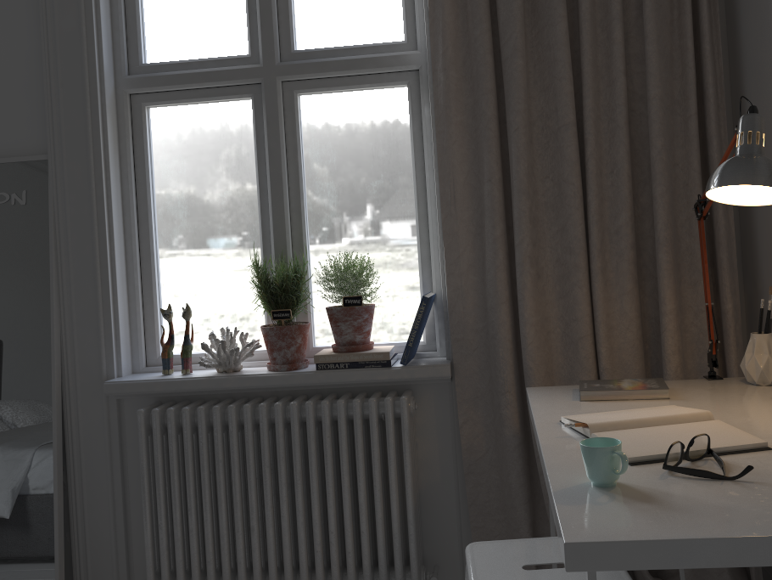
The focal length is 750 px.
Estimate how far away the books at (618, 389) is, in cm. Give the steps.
Opposite edges: (579, 390), (668, 388)
True size ~ 21.9 cm
Size in pixels = sqrt((668 - 579)**2 + (390 - 388)**2) = 89 px
Depth = focal length * true size / size in pixels = 750 * 21.9 / 89 = 184.6 cm
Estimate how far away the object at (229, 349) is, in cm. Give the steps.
Opposite edges: (200, 346), (260, 346)
True size ~ 19.0 cm
Size in pixels = 260 - 200 = 60 px
Depth = focal length * true size / size in pixels = 750 * 19.0 / 60 = 237.5 cm
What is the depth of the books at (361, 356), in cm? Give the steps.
Opposite edges: (314, 355), (395, 351)
True size ~ 25.5 cm
Size in pixels = sqrt((395 - 314)**2 + (355 - 351)**2) = 81 px
Depth = focal length * true size / size in pixels = 750 * 25.5 / 81 = 236.1 cm
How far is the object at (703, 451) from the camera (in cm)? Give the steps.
Opposite edges: (668, 448), (752, 466)
True size ~ 13.8 cm
Size in pixels = sqrt((752 - 668)**2 + (466 - 448)**2) = 86 px
Depth = focal length * true size / size in pixels = 750 * 13.8 / 86 = 120.3 cm
